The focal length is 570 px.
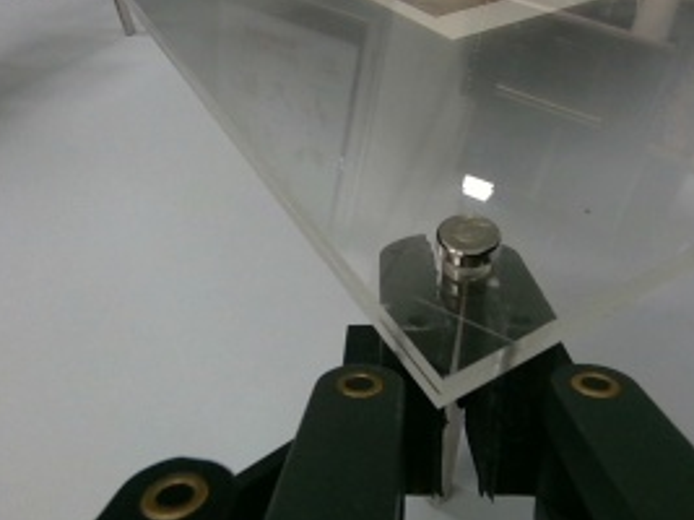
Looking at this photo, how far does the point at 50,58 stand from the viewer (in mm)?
322

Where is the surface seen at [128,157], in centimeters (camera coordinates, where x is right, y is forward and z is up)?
(-8.7, 23.4, 4.1)

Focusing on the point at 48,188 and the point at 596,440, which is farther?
the point at 48,188

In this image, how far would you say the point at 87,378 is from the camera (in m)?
0.166

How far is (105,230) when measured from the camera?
0.207 metres

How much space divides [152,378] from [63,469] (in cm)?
3.0

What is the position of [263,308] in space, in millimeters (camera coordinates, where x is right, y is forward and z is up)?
(-23, 164, -14)

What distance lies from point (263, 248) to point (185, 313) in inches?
1.19

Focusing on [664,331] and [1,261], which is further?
[1,261]

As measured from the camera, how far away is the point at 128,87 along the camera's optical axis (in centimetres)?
27.3

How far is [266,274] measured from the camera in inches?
6.79

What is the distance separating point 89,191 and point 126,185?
1.6cm

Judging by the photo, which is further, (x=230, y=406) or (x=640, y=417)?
(x=230, y=406)

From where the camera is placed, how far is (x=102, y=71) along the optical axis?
29.2 cm

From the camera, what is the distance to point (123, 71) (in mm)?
286

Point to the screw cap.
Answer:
(469,243)

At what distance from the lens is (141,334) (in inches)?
6.69

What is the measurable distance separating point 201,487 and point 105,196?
18.4cm
